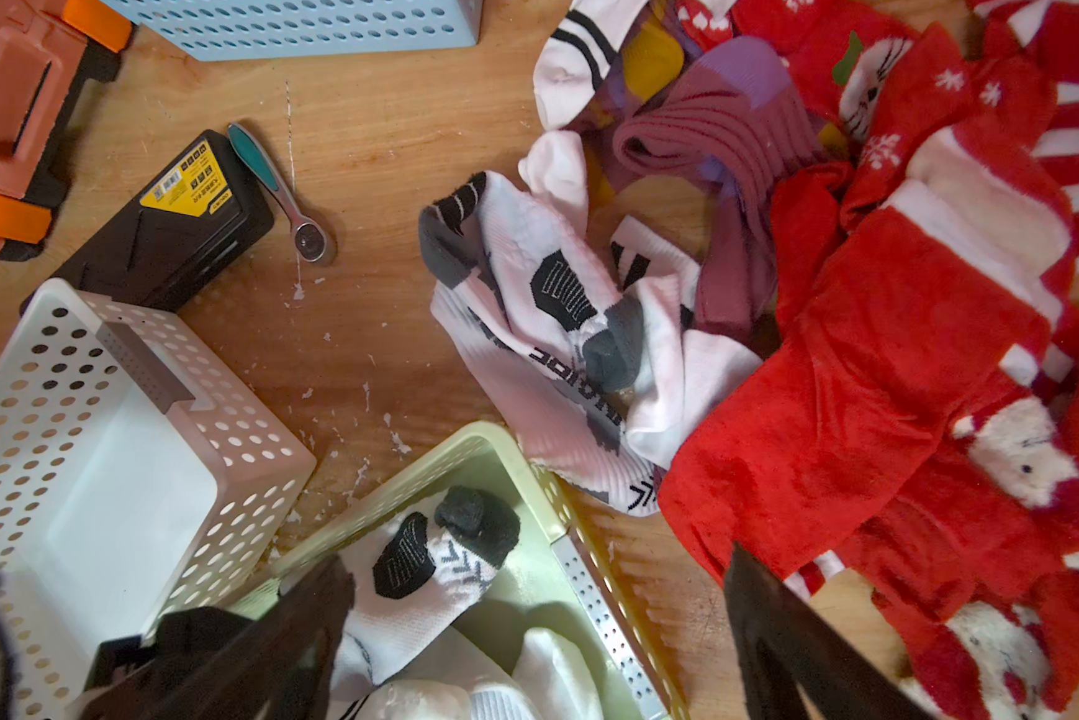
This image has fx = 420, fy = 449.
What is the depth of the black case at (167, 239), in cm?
35.3
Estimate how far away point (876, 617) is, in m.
0.24
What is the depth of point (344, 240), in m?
0.33
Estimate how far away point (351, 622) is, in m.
0.23
